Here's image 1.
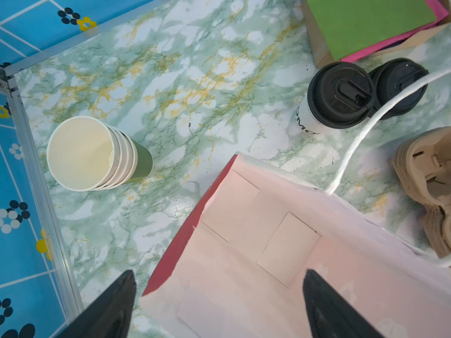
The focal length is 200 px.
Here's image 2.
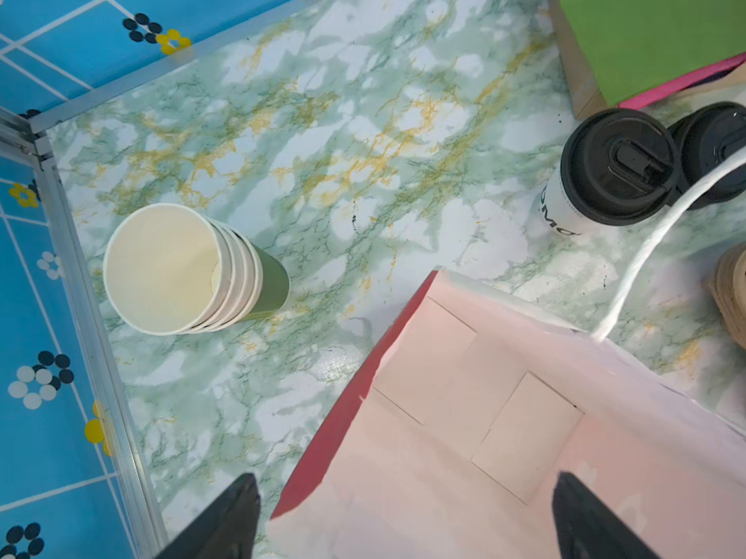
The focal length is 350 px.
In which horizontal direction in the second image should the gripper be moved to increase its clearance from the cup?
right
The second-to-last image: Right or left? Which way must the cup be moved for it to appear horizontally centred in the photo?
right
